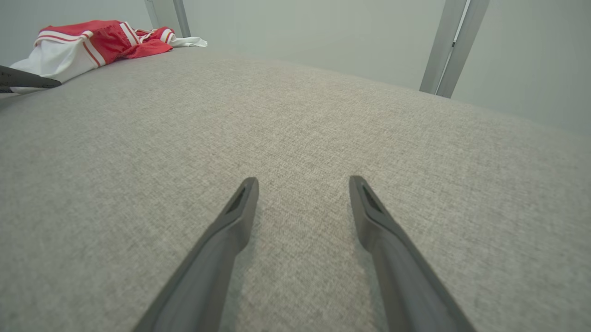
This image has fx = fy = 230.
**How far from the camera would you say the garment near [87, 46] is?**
about 32 centimetres

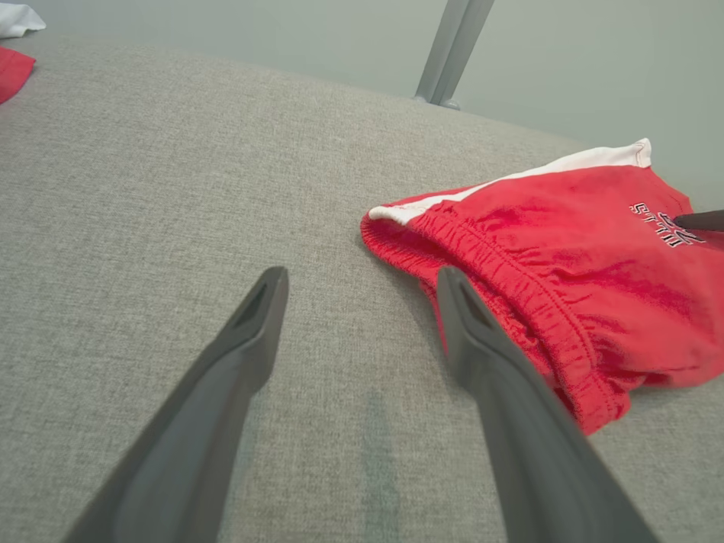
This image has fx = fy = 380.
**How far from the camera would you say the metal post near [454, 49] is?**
about 60 centimetres

